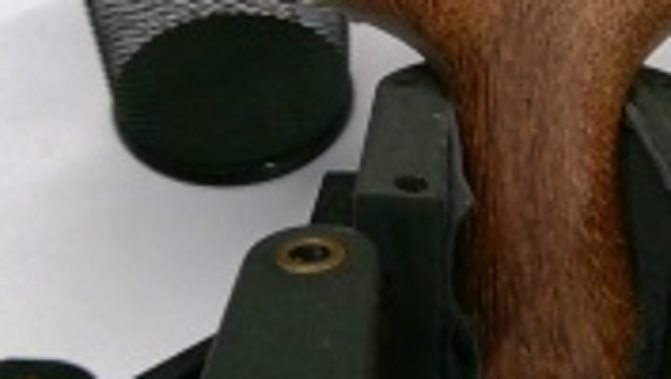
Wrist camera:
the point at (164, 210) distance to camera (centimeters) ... 27.4
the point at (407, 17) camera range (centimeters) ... 9.2
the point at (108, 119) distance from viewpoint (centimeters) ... 30.0
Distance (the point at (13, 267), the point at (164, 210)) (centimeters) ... 4.5
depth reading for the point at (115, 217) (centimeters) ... 27.2
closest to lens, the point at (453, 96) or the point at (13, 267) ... point at (453, 96)
